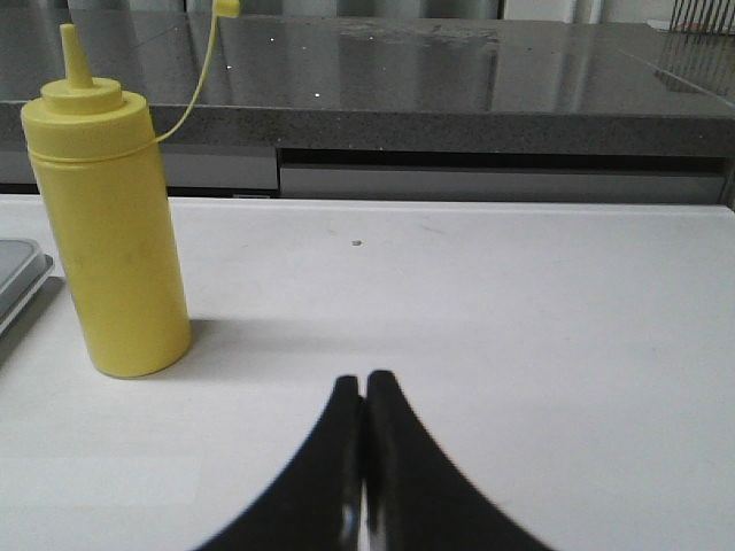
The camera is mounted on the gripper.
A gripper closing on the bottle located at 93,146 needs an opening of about 61 mm.
